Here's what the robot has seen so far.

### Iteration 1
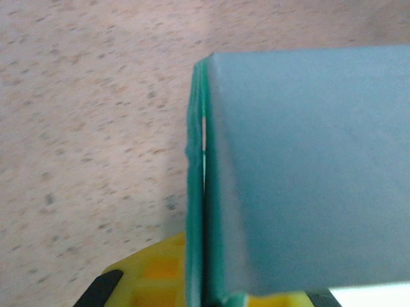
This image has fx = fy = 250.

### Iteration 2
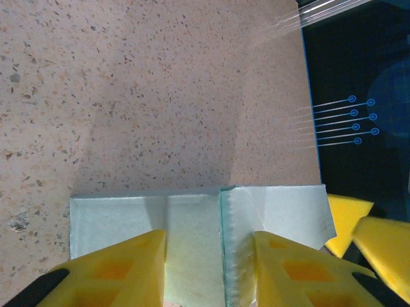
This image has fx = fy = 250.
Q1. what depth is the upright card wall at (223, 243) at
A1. 0.080 m

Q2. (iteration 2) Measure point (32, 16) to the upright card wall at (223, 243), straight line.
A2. 0.153 m

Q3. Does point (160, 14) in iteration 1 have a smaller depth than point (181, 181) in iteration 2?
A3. yes

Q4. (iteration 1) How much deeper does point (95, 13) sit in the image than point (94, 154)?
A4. 0.024 m

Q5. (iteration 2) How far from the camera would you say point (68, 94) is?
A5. 0.145 m

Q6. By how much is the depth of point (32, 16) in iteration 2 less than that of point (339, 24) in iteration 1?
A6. 0.150 m

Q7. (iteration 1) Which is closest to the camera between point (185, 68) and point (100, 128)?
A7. point (100, 128)

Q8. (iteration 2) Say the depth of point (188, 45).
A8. 0.244 m

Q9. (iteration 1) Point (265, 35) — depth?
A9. 0.226 m

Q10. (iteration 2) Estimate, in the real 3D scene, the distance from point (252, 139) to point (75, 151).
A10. 0.240 m

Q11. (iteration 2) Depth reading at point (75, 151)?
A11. 0.145 m

